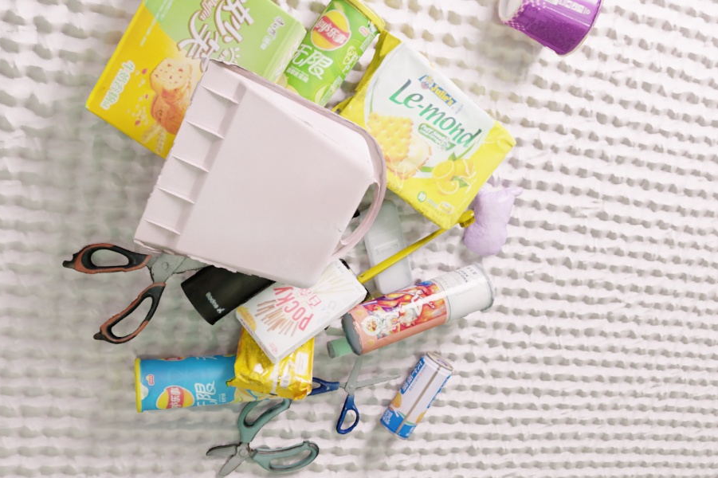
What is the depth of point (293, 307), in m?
0.953
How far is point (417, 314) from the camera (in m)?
1.004
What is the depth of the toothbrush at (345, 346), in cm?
108.2
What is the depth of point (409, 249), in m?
1.015
